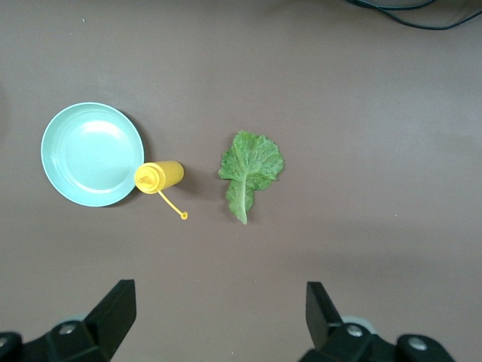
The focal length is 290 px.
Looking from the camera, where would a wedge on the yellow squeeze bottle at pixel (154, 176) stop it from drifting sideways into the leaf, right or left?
Right.
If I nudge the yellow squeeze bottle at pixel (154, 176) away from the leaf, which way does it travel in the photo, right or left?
Left.
